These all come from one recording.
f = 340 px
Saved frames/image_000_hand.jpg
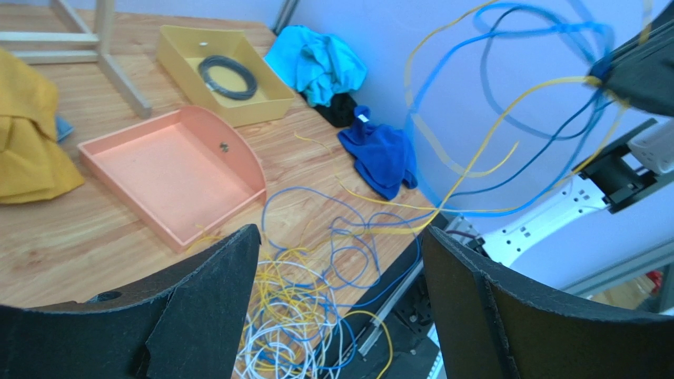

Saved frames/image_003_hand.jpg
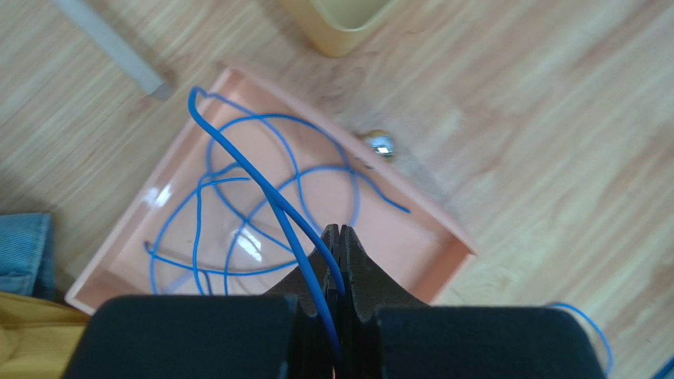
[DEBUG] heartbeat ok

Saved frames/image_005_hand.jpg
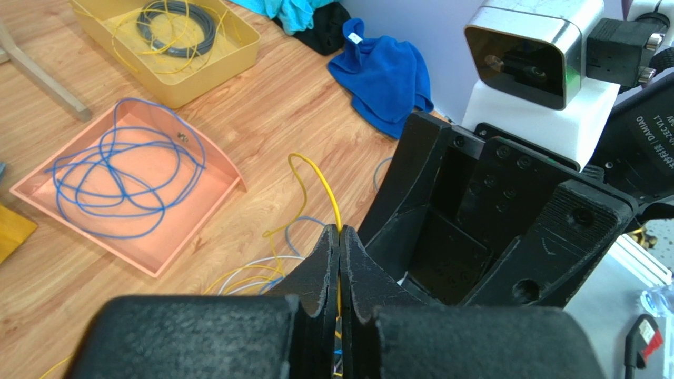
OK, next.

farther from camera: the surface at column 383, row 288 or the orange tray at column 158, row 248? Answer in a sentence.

The orange tray at column 158, row 248 is further.

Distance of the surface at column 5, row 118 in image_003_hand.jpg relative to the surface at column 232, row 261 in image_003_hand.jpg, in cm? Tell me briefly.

About 15.9 cm.

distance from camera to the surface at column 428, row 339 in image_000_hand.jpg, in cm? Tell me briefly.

Somewhere near 56.5 cm.

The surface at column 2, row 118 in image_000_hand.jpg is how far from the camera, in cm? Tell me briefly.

Close to 31.1 cm.

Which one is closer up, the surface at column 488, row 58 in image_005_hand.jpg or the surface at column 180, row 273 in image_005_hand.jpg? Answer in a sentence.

That would be the surface at column 488, row 58 in image_005_hand.jpg.

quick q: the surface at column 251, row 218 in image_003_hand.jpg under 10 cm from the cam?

No.

